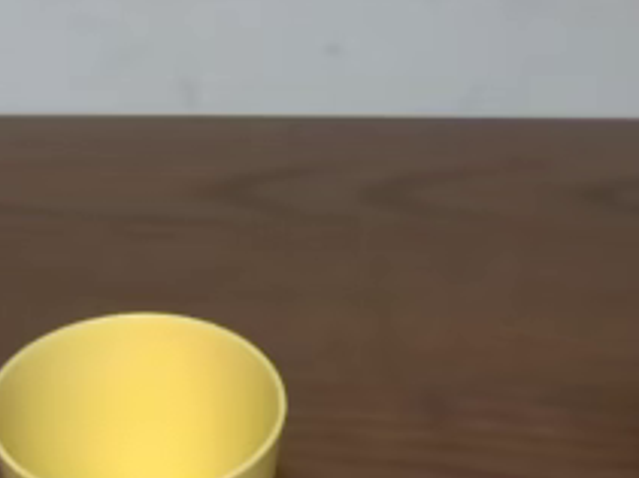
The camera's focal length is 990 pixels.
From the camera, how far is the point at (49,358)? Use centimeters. 27.1 cm
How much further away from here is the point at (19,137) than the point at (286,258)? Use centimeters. 10.5 cm
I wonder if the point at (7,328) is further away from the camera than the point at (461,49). No
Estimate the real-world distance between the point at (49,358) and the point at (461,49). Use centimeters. 38.5 cm
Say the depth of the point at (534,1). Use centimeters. 57.8 cm
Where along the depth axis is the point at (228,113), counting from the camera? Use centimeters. 60.7 cm
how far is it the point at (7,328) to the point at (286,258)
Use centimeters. 13.6 cm
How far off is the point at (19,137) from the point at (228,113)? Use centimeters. 12.7 cm
